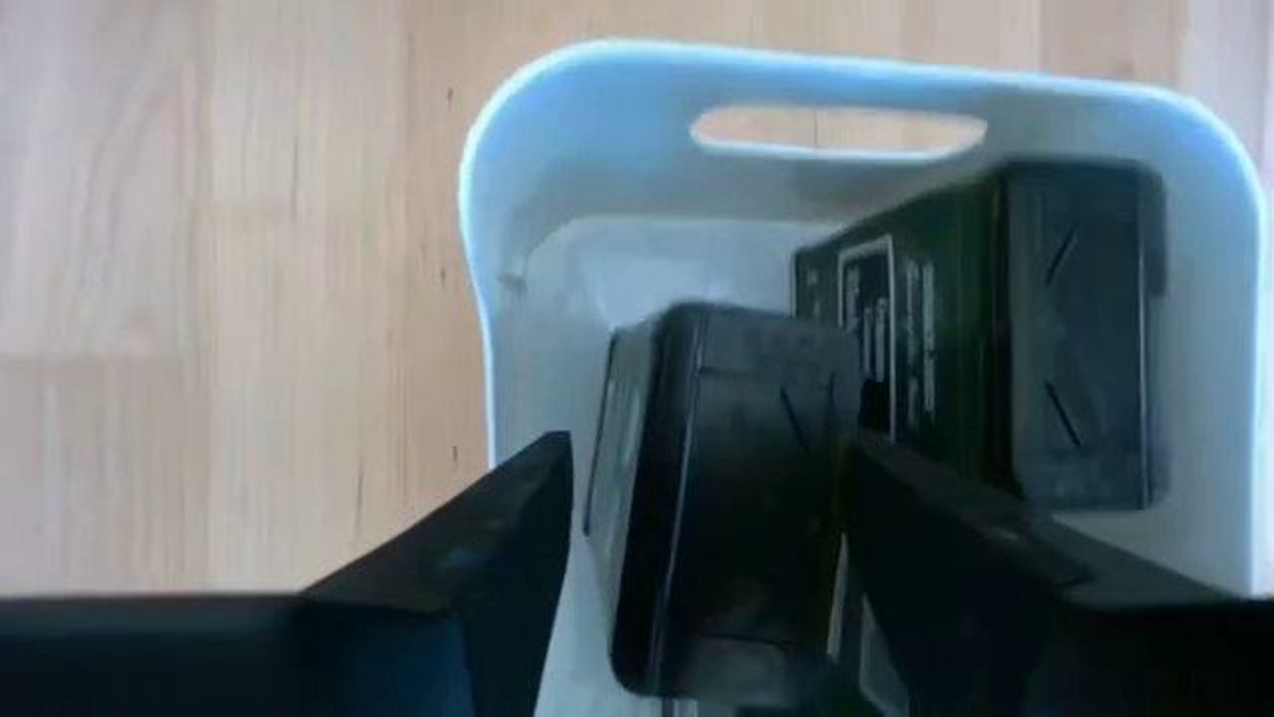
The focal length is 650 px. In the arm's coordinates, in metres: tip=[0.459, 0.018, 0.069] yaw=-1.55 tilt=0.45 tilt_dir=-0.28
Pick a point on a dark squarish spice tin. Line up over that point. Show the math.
Dark squarish spice tin: at (727, 478)
Spot straight below the gripper: (697, 470)
Gap right in the image ≈ 0.000 m
Gap up in the image ≈ 0.000 m
Image right, in the arm's axes = (cos(yaw), sin(yaw)) = (cos(-1.55), sin(-1.55)) = (0.021, -1.000)
Image up, in the arm's axes = (-sin(yaw), cos(yaw)) = (1.000, 0.021)
Move = gap right × image right + gap up × image up = 0.000 × (0.021, -1.000) + 0.000 × (1.000, 0.021) = (0.000, 0.000) m
Target = tip + move = (0.459, 0.018) + (0.000, 0.000) = (0.459, 0.018) m
Length of the move = √(0.000² + 0.000²) = 0.000 m
Lined up already (within 0.02 m)? 0.000 < 0.02, so yes
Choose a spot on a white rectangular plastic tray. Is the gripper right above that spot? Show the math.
White rectangular plastic tray: at (522, 140)
Spot straight below the gripper: (697, 470)
Gap right in the image ≈ -0.030 m
Gap up in the image ≈ 0.055 m
Image right, in the arm's axes = (cos(yaw), sin(yaw)) = (cos(-1.55), sin(-1.55)) = (0.021, -1.000)
Image up, in the arm's axes = (-sin(yaw), cos(yaw)) = (1.000, 0.021)
Move = gap right × image right + gap up × image up = -0.030 × (0.021, -1.000) + 0.055 × (1.000, 0.021) = (0.054, 0.031) m
Target = tip + move = (0.459, 0.018) + (0.054, 0.031) = (0.513, 0.049) m
Length of the move = √(0.054² + 0.031²) = 0.062 m
Lined up (within 0.02 m)? 0.062 ≥ 0.02, so no
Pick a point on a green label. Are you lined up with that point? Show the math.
Green label: at (960, 329)
Spot straight below the gripper: (697, 470)
Gap right in the image ≈ 0.045 m
Gap up in the image ≈ 0.024 m
Image right, in the arm's axes = (cos(yaw), sin(yaw)) = (cos(-1.55), sin(-1.55)) = (0.021, -1.000)
Image up, in the arm's axes = (-sin(yaw), cos(yaw)) = (1.000, 0.021)
Move = gap right × image right + gap up × image up = 0.045 × (0.021, -1.000) + 0.024 × (1.000, 0.021) = (0.025, -0.044) m
Target = tip + move = (0.459, 0.018) + (0.025, -0.044) = (0.484, -0.026) m
Length of the move = √(0.025² + (-0.044)²) = 0.051 m
Lined up (within 0.02 m)? 0.051 ≥ 0.02, so no
